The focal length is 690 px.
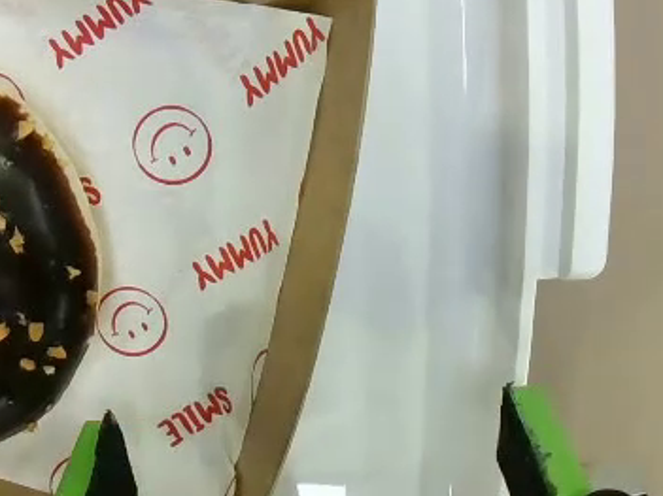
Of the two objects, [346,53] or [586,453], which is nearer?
[346,53]

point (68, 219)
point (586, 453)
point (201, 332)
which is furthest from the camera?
point (586, 453)

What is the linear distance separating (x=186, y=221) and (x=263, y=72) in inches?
1.43

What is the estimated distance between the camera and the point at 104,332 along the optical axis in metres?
0.149

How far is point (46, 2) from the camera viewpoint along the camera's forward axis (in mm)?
129

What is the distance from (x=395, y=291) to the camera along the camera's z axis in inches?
6.34

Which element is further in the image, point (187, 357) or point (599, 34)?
point (187, 357)

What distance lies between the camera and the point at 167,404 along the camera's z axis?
0.157 meters

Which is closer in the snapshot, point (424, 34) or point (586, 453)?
point (424, 34)

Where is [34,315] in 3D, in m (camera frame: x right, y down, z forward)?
(-0.057, 0.014, 0.124)

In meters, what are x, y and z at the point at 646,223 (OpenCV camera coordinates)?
(0.085, -0.006, 0.171)

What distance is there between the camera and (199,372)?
0.156m

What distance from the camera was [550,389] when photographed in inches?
7.21

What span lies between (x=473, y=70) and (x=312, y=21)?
0.121ft

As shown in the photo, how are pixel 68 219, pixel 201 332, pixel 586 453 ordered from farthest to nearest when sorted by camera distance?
1. pixel 586 453
2. pixel 201 332
3. pixel 68 219

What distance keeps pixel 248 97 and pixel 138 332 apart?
0.058 metres

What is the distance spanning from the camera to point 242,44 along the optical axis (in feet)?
0.448

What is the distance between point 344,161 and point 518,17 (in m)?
0.048

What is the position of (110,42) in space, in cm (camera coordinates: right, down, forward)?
(-4.6, -4.3, 13.3)

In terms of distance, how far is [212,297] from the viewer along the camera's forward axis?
15.2cm

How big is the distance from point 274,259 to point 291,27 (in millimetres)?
51

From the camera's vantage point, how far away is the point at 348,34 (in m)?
0.131

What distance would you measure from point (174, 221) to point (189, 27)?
4.2cm
